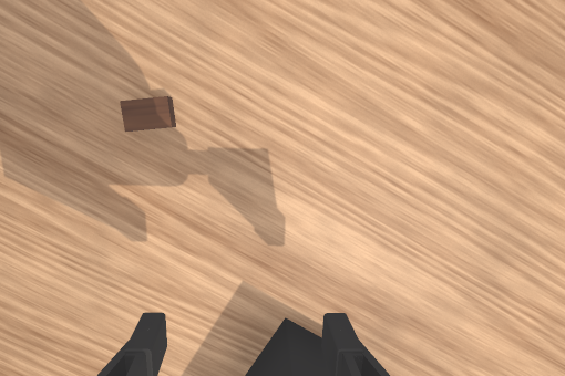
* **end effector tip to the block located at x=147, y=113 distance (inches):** 4.9
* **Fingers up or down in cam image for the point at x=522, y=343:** down
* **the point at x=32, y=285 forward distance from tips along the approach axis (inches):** 3.1
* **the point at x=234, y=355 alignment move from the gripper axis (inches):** left by 0.3, down by 2.6
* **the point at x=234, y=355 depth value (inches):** 9.8
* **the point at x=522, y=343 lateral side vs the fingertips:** right
